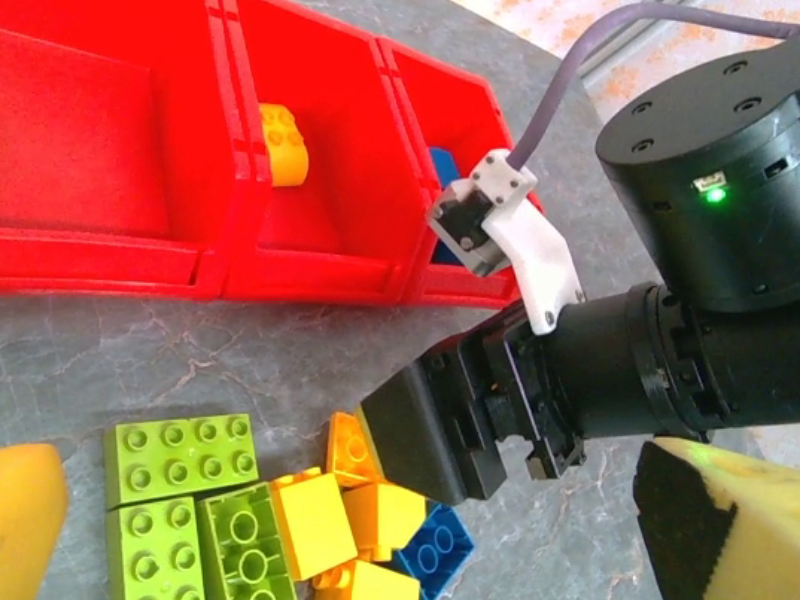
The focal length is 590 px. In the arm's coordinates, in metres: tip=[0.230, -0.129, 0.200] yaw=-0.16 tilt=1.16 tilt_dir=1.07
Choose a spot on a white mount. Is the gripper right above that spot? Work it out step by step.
White mount: pixel (502, 224)
Where the gripper would land: (47, 572)
Error right in the image ~ 0.112 m
Error up in the image ~ 0.123 m
Image right, in the arm's axes = (cos(yaw), sin(yaw)) = (cos(-0.16), sin(-0.16)) = (0.987, -0.159)
Image up, in the arm's axes = (-sin(yaw), cos(yaw)) = (0.159, 0.987)
Move = error right * image right + error up * image up = 0.112 * (0.987, -0.159) + 0.123 * (0.159, 0.987) = (0.130, 0.104) m
Goal = tip + move = (0.230, -0.129) + (0.130, 0.104) = (0.360, -0.025) m
Length of the move = sqrt(0.130**2 + 0.104**2) = 0.166 m
Lined up (within 0.02 m)? 0.166 >= 0.02, so no
